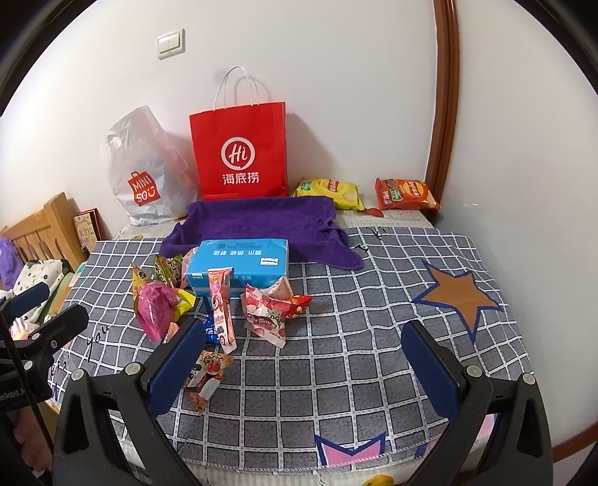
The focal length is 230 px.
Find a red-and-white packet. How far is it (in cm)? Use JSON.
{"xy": [219, 277], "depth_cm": 30.5}
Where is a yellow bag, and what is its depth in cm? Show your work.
Position in the image: (343, 193)
Opposite edges: (297, 187), (359, 198)
Apparent span = √((359 − 297)² + (198 − 187)²) = 63 px
True span ≈ 16.8 cm
Depth = focal length × true span / apparent span = 230 × 16.8 / 63 = 61.3 cm
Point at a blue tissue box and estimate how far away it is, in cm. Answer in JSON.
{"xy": [258, 262], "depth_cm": 33.4}
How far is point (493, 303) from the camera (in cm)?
31.1
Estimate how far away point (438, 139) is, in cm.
56.0
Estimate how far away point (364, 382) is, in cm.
24.1
